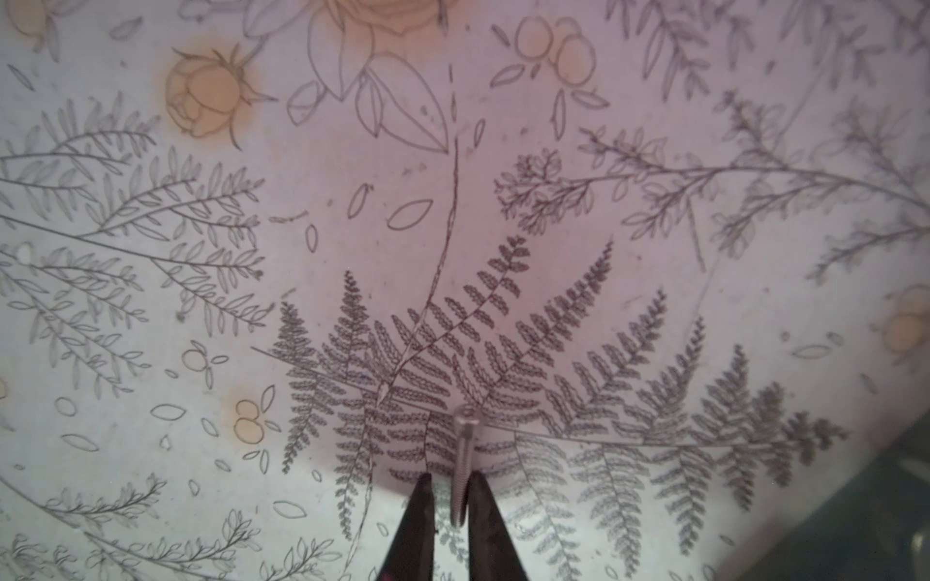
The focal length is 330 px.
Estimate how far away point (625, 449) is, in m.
0.09
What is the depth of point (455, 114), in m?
0.07
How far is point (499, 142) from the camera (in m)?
0.07
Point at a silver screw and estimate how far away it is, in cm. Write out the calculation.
Location: (466, 416)
Opposite edges: (464, 519), (467, 405)
Size in the image = √((467 - 464)² + (519 - 405)²) = 114 px
Physical size ≈ 3.4 cm
Depth = focal length × physical size / size in the image = 330 × 3.4 / 114 = 9.8 cm
